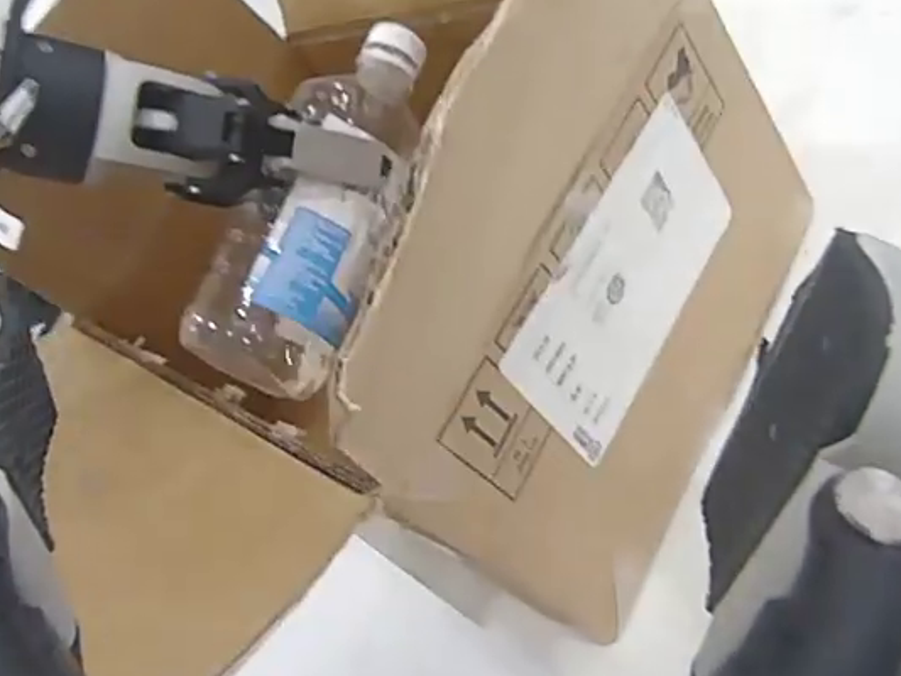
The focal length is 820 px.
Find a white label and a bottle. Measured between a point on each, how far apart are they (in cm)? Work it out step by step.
White label: pixel (600, 323), depth ≈ 28.5 cm
Bottle: pixel (284, 286), depth ≈ 34.0 cm
Offset across the image ≈ 12.0 cm
Depth offset = 34.0 - 28.5 = 5.5 cm
Distance = √(offset across the image² + depth offset²) = √(12.0² + 5.5²) = 13.2 cm
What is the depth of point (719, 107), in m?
0.309
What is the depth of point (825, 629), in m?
0.068
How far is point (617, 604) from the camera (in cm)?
32.8
